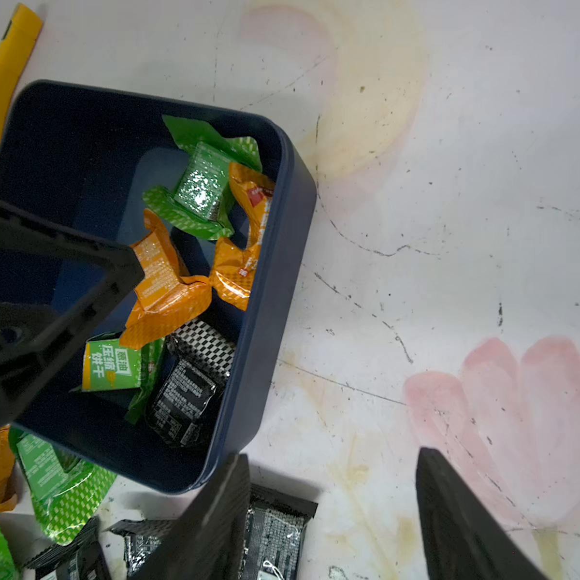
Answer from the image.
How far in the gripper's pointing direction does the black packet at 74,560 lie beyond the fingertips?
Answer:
Looks like 5.3 centimeters.
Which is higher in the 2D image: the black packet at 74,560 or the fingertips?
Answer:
The fingertips are higher in the 2D image.
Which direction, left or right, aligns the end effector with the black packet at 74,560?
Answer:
Left!
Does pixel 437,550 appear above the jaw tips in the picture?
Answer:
No.
